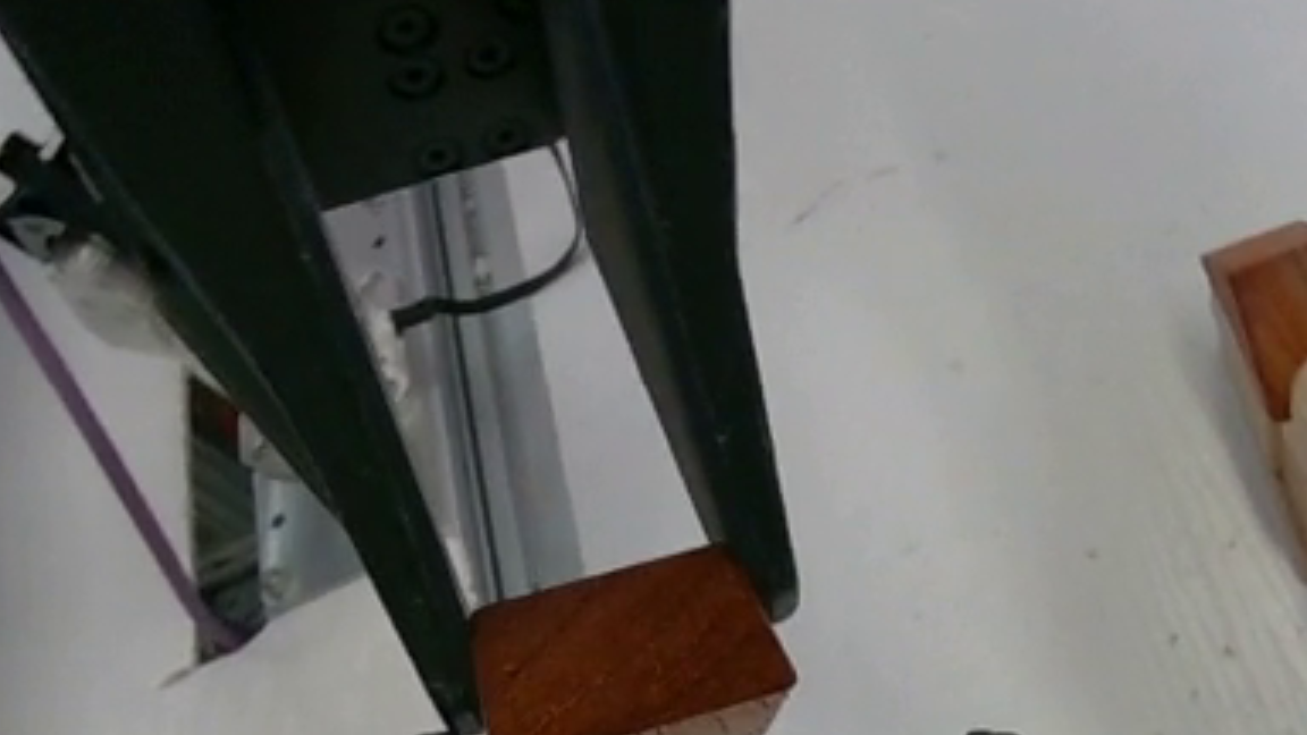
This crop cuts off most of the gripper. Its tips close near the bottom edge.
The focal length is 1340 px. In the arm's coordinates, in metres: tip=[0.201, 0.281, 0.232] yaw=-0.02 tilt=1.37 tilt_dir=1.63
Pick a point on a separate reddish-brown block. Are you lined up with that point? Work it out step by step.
Separate reddish-brown block: pixel (644, 668)
Spot straight below the gripper: (722, 730)
Offset right in the image ≈ -0.005 m
Offset up in the image ≈ 0.004 m
Image right, in the arm's axes = (cos(yaw), sin(yaw)) = (cos(-0.02), sin(-0.02)) = (1.000, -0.020)
Image up, in the arm's axes = (-sin(yaw), cos(yaw)) = (0.020, 1.000)
Move = offset right · image right + offset up · image up = -0.005 · (1.000, -0.020) + 0.004 · (0.020, 1.000) = (-0.005, 0.004) m
New position = tip + move = (0.201, 0.281) + (-0.005, 0.004) = (0.196, 0.285) m
Length of the move = √((-0.005)² + 0.004²) = 0.006 m
Lined up (within 0.02 m)? 0.006 < 0.02, so yes
